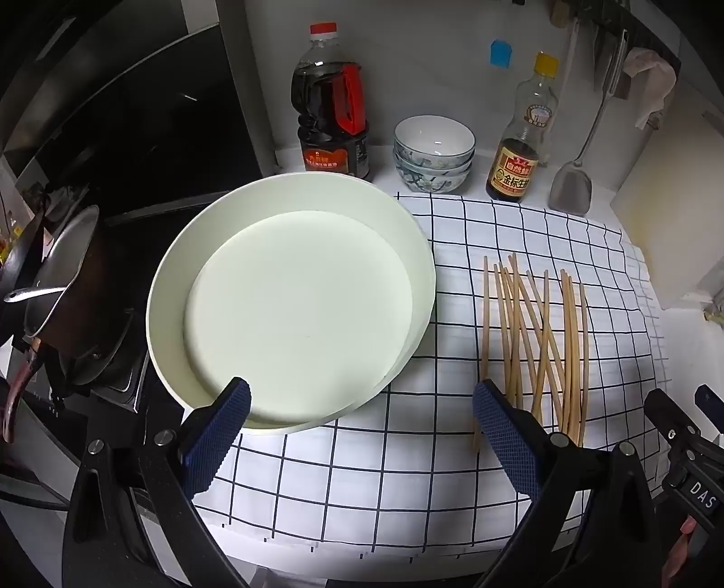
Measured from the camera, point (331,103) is 28 centimeters away.
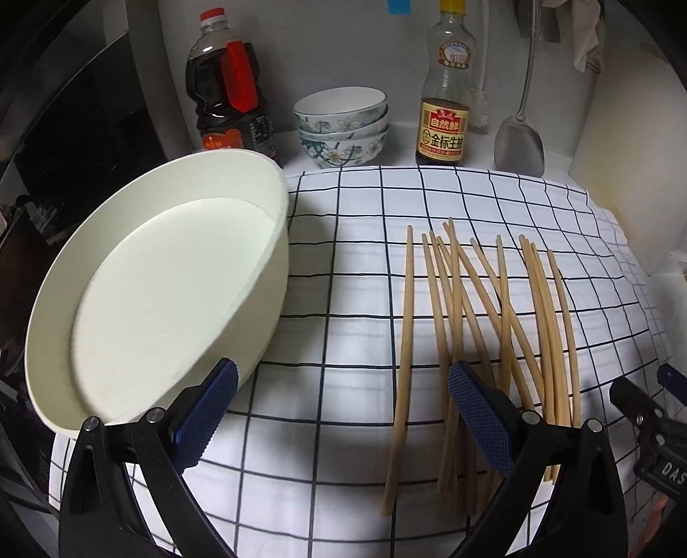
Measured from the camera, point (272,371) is 17 centimeters away.
